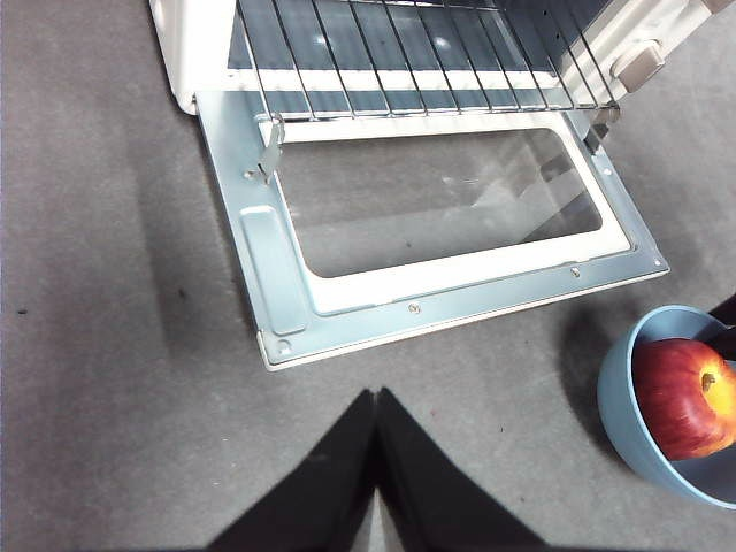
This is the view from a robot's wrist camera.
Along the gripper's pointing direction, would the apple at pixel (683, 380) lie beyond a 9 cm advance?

yes

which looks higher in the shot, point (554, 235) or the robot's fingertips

point (554, 235)

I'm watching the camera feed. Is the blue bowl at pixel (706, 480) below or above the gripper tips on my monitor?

below

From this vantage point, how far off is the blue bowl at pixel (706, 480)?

31.8 cm

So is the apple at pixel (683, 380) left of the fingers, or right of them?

right

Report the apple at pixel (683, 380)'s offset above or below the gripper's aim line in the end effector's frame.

down: 9.2 cm

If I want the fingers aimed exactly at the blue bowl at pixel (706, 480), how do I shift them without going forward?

right: 19.9 cm / down: 15.6 cm

